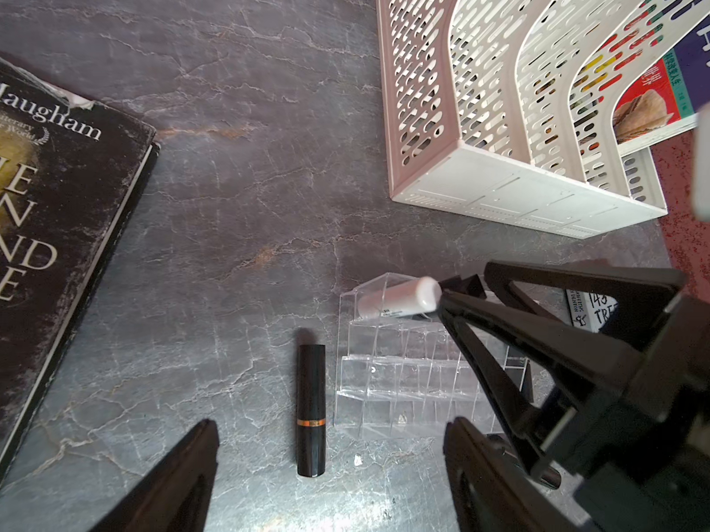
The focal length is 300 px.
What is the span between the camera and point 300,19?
29.5cm

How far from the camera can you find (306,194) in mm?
255

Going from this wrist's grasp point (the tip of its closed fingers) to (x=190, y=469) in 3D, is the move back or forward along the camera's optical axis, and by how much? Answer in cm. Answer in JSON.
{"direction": "back", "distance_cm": 2.1}

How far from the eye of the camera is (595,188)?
0.31 meters

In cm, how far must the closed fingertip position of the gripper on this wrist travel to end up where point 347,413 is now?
14.7

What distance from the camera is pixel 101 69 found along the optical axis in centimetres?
19.8

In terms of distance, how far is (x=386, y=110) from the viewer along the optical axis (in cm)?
31.8

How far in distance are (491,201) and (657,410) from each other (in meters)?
0.24

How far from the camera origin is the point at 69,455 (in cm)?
15.0

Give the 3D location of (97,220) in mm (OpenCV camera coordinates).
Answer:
(-148, -25, 160)

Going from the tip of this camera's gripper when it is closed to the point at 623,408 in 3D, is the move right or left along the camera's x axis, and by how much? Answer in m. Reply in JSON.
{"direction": "right", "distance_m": 0.089}

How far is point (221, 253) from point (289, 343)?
8.0cm

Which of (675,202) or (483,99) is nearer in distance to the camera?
(483,99)

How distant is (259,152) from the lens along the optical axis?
0.796 ft

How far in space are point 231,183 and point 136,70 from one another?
0.336 ft

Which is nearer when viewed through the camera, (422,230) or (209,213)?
(209,213)

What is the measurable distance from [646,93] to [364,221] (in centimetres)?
34.7

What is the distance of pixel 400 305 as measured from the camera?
0.599ft

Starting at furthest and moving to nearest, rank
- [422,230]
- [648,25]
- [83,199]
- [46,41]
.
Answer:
[648,25] > [422,230] > [46,41] > [83,199]

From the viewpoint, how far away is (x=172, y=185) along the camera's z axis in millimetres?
205

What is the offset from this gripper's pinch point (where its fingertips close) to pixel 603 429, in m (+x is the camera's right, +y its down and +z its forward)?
(0.087, -0.001, 0.008)

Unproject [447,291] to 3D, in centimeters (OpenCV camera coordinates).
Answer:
(4.8, 1.3, 16.5)

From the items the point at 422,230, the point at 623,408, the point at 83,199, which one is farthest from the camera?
the point at 422,230

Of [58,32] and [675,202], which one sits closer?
[58,32]

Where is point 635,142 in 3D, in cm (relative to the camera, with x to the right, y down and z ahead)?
(31.7, -13.2, 36.6)

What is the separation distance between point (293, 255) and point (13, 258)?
15.9 cm

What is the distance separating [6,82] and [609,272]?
0.34 meters
